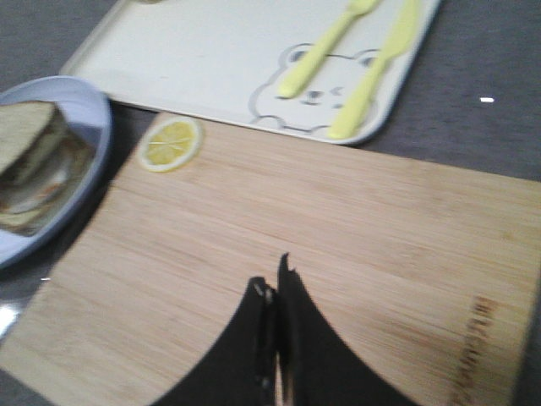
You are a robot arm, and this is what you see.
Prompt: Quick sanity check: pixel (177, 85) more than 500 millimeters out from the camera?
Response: no

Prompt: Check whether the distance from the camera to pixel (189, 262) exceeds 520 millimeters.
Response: no

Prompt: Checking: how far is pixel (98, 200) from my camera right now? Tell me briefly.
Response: 374 millimeters, roughly.

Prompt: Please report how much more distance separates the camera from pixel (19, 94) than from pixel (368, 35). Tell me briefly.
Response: Just about 88 millimeters.

